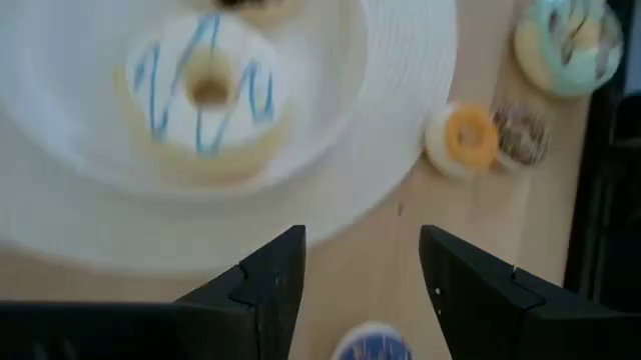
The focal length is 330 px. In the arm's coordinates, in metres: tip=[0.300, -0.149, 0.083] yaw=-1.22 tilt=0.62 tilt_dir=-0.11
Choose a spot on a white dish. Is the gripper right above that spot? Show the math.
White dish: pixel (83, 225)
Going straight down, the gripper lands at: (295, 243)
Gap right in the picture: about -0.106 m
Gap up in the picture: about 0.008 m
Picture right, in the arm's axes = (cos(yaw), sin(yaw)) = (cos(-1.22), sin(-1.22)) = (0.344, -0.939)
Picture up, in the arm's axes = (-sin(yaw), cos(yaw)) = (0.939, 0.344)
Move = gap right * picture right + gap up * picture up = -0.106 * (0.344, -0.939) + 0.008 * (0.939, 0.344) = (-0.029, 0.102) m
New position = tip + move = (0.300, -0.149) + (-0.029, 0.102) = (0.271, -0.047) m
Distance to move = sqrt((-0.029)^2 + 0.102^2) = 0.106 m
Lined up (within 0.02 m)? 0.106 >= 0.02, so no
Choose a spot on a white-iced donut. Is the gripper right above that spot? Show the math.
White-iced donut: pixel (207, 86)
Going straight down, the gripper lands at: (295, 243)
Gap right in the picture: about -0.053 m
Gap up in the picture: about 0.076 m
Picture right, in the arm's axes = (cos(yaw), sin(yaw)) = (cos(-1.22), sin(-1.22)) = (0.344, -0.939)
Picture up, in the arm's axes = (-sin(yaw), cos(yaw)) = (0.939, 0.344)
Move = gap right * picture right + gap up * picture up = -0.053 * (0.344, -0.939) + 0.076 * (0.939, 0.344) = (0.053, 0.076) m
New position = tip + move = (0.300, -0.149) + (0.053, 0.076) = (0.353, -0.073) m
Distance to move = sqrt(0.053^2 + 0.076^2) = 0.093 m
Lined up (within 0.02 m)? 0.093 >= 0.02, so no
